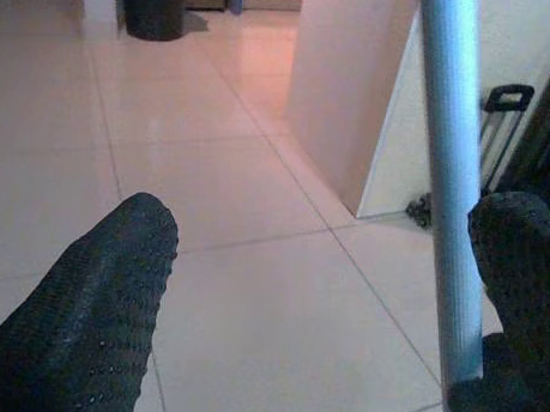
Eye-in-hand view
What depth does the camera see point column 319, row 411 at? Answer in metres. 0.906m
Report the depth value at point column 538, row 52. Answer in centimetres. 118.7cm
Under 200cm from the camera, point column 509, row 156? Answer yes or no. yes
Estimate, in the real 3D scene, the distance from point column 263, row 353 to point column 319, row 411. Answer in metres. 0.152m
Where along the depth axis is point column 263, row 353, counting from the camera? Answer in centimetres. 97.2cm
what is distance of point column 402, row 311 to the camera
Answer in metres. 1.085m
